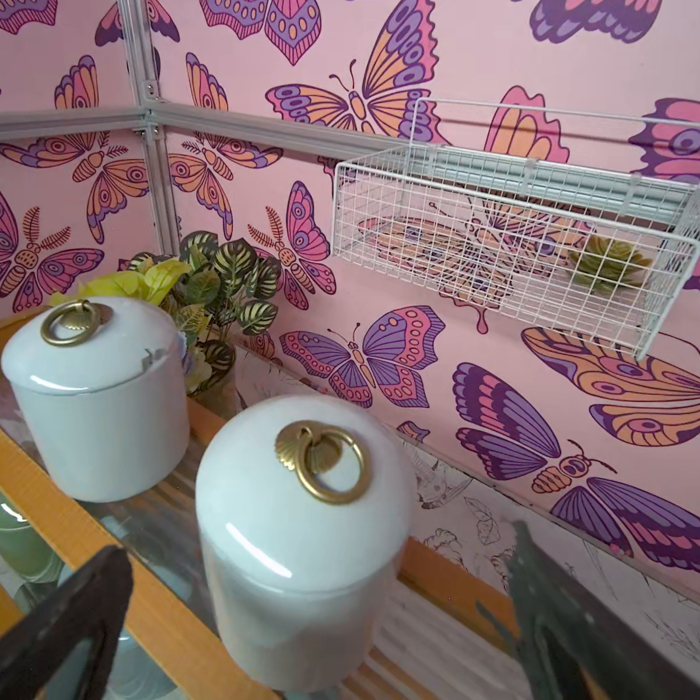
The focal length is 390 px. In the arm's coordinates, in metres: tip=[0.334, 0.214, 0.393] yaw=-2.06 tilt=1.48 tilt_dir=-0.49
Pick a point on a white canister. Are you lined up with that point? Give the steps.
White canister: pixel (299, 545)
Where the gripper would land, going straight down: (315, 620)
Offset right in the image: about -0.005 m
Offset up in the image: about 0.012 m
Image right, in the arm's axes = (cos(yaw), sin(yaw)) = (cos(-2.06), sin(-2.06)) = (-0.470, -0.883)
Image up, in the arm's axes = (-sin(yaw), cos(yaw)) = (0.883, -0.470)
Move = offset right * image right + offset up * image up = -0.005 * (-0.470, -0.883) + 0.012 * (0.883, -0.470) = (0.013, -0.001) m
Target = tip + move = (0.334, 0.214) + (0.013, -0.001) = (0.347, 0.213) m
Distance to move = sqrt(0.013^2 + (-0.001)^2) = 0.013 m
Lined up (within 0.02 m)? 0.013 < 0.02, so yes
